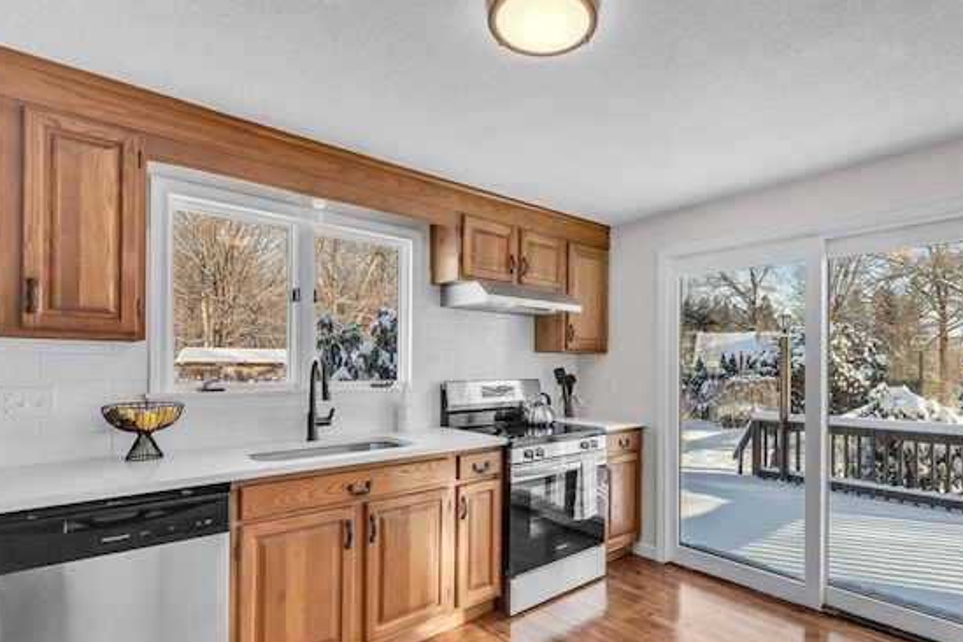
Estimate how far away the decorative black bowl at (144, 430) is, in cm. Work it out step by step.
Edges: (101, 409), (184, 409)
Real size: about 33.1 cm
Size in the image = 184 - 101 = 83 px
Focal length: about 540 px
Distance = focal length * real size / size in the image = 540 * 33.1 / 83 = 215.3 cm
